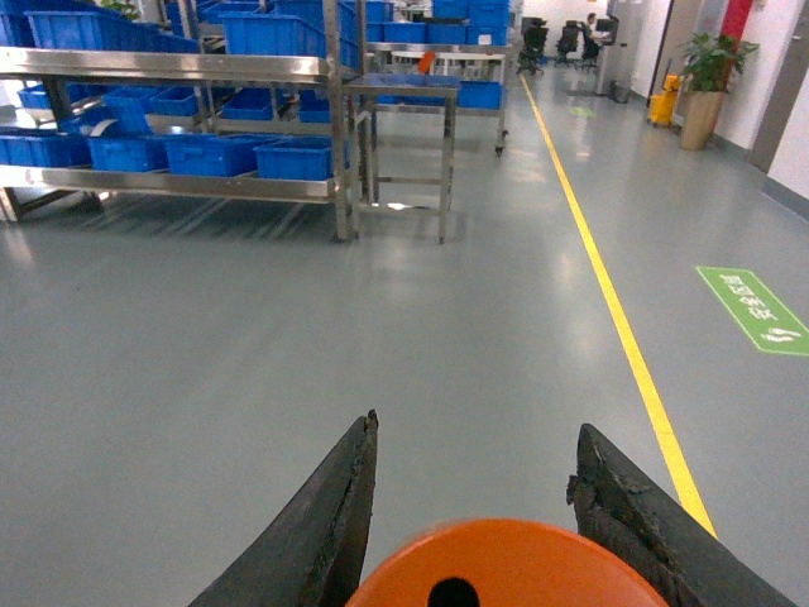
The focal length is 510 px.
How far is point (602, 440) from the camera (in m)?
0.089
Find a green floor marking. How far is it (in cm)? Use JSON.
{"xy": [776, 331], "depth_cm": 204.2}
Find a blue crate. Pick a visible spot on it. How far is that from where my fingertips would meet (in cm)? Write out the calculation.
Where the fingertips would meet: pixel (458, 431), depth ~ 10.1 cm
Blue crate: pixel (130, 154), depth ~ 258.0 cm
Forward = object depth - fingertip depth = 258.0 - 10.1 = 247.9 cm
Right of the fingertips ~ -145.3 cm
Down from the fingertips ~ -84.9 cm
Straight-line distance = sqrt(forward**2 + right**2 + down**2) = sqrt(247.9**2 + (-145.3)**2 + (-84.9)**2) = 299.6 cm
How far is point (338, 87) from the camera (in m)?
2.344
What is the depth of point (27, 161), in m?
2.582
